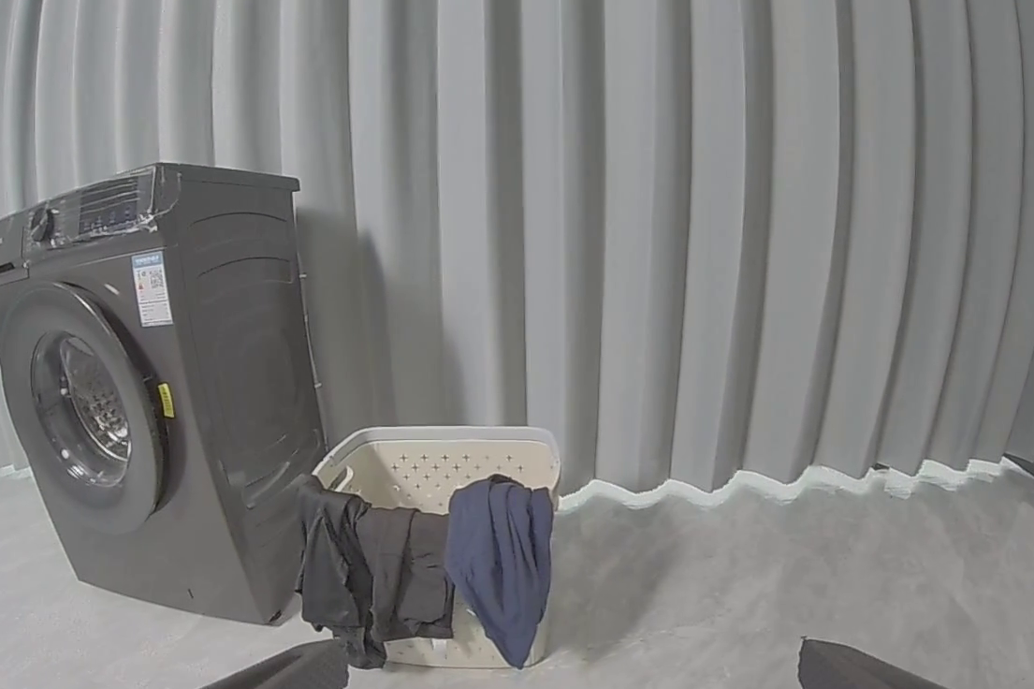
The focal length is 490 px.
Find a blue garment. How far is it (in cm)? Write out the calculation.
Pixel: (496, 559)
Edge pixels: (494, 643), (501, 477)
Apparent size = sqrt((501 - 494)**2 + (643 - 477)**2) = 166 px
Real size ~ 22.5 cm
Depth = focal length * real size / apparent size = 490 * 22.5 / 166 = 66.4 cm
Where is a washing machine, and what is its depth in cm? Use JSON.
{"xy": [146, 309], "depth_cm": 60.2}
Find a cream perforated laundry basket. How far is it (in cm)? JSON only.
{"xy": [384, 463], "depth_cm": 89.9}
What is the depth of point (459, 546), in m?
0.612
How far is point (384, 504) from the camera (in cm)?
90.9
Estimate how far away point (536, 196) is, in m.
1.087
